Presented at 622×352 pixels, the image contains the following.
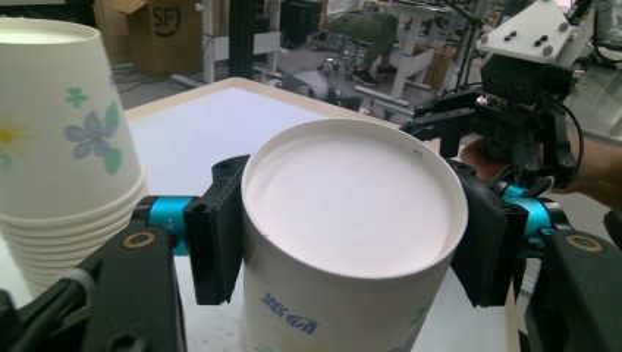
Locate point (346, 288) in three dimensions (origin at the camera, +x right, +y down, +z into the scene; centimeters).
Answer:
(0.8, 2.4, 6.8)

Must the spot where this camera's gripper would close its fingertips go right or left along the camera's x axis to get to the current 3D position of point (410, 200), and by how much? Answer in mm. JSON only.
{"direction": "right", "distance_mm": 18}

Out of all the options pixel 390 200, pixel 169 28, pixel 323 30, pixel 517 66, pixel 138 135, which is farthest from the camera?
pixel 323 30

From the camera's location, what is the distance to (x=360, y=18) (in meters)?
2.761

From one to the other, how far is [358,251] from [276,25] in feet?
9.533

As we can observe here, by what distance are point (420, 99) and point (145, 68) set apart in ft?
7.491

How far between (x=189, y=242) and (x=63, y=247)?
0.427 feet

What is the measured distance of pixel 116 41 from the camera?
241.9cm

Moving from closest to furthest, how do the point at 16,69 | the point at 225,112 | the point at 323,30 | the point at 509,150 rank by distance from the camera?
the point at 16,69
the point at 509,150
the point at 225,112
the point at 323,30

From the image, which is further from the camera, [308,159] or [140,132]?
[140,132]

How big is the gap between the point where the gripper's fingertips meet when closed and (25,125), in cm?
13.3

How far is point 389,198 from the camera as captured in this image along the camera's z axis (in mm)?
89

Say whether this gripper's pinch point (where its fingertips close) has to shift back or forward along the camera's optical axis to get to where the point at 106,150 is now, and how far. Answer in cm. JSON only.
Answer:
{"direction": "forward", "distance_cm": 4.4}

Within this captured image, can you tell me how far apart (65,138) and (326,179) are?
12.5 centimetres

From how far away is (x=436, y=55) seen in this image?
3.084m

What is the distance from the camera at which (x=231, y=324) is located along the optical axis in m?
0.227

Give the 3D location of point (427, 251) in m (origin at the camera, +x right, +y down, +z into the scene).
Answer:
(0.028, 0.019, 0.078)

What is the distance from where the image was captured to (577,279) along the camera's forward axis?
56 millimetres

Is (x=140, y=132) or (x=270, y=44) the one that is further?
(x=270, y=44)

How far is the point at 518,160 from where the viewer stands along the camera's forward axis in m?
0.220

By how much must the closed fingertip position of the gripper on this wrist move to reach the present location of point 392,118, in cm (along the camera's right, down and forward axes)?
(59.2, -43.5, 224.8)

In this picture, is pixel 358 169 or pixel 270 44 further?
pixel 270 44

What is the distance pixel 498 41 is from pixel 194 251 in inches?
9.96

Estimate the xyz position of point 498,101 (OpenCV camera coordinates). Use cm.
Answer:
(15.2, -6.0, 25.7)

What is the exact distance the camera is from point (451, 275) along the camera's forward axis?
300mm

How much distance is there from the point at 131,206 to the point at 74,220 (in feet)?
0.093

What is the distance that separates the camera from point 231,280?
0.084 meters
